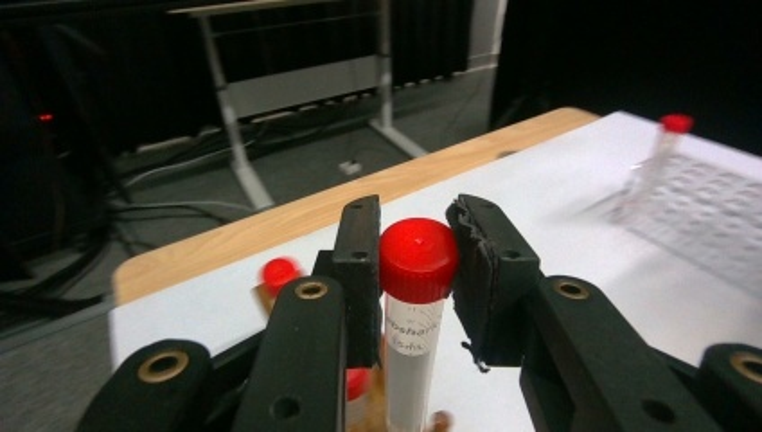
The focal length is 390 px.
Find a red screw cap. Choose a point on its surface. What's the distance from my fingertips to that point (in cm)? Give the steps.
Where the fingertips would meet: pixel (414, 242), depth ≈ 11.4 cm
Red screw cap: pixel (281, 270), depth ≈ 20.9 cm
Forward = object depth − fingertip depth = 20.9 − 11.4 = 9.5 cm
Right of the fingertips ≈ -6.3 cm
Down from the fingertips ≈ 2.1 cm
Total distance = √(forward² + right² + down²) = √(9.5² + (-6.3)² + 2.1²) = 11.6 cm
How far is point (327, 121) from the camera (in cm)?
215.8
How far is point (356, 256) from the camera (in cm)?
7.8
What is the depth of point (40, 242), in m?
1.14
